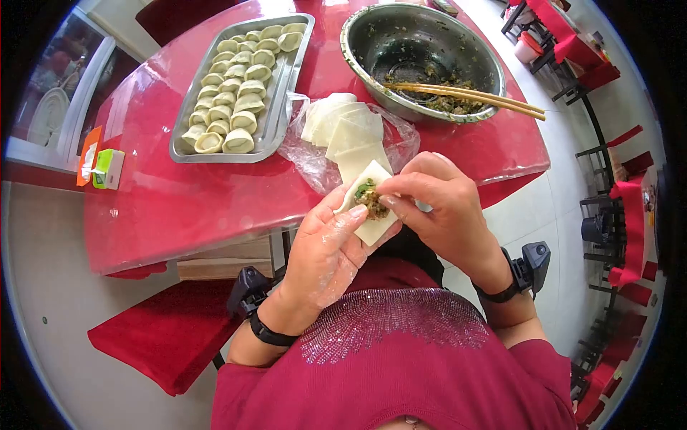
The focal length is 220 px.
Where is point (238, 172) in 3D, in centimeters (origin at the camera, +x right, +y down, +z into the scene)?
(-14.3, -7.0, 29.3)

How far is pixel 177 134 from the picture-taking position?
0.272 metres

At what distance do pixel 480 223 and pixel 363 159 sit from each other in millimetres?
162

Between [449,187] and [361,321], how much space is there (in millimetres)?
148

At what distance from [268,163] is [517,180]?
59.3 centimetres

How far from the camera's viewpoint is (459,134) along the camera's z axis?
277 millimetres

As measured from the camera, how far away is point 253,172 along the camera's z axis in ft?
0.952

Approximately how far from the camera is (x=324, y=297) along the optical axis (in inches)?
7.69

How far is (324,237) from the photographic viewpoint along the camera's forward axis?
16.8cm

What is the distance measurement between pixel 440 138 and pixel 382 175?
157 mm

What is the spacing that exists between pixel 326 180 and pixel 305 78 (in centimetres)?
20.6

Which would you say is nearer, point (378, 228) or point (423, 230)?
point (423, 230)

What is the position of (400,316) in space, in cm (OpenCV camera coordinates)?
(6.5, 9.7, 20.2)

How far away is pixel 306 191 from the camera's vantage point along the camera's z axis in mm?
287

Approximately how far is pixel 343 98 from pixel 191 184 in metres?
0.270

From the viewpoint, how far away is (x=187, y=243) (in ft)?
0.976

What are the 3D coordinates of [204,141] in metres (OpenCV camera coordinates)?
(-0.199, -0.119, 0.273)

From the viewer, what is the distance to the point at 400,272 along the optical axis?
0.358 meters

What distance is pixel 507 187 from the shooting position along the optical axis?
0.458m
